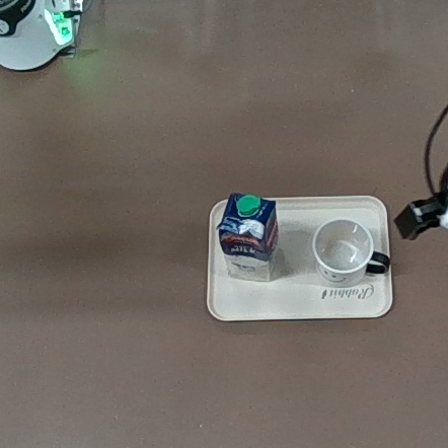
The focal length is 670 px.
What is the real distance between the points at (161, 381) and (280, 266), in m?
0.27
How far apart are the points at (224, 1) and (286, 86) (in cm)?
23.7
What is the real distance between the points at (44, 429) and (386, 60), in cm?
89.3
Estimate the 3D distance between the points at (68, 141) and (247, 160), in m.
0.34
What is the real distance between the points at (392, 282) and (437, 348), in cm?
12.9
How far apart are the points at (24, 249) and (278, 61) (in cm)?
57.9
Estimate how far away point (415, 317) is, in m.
1.10
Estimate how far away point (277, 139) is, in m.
1.22
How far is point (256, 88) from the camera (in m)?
1.25
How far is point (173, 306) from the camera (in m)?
1.11
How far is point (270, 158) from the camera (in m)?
1.21
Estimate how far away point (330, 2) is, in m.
1.31
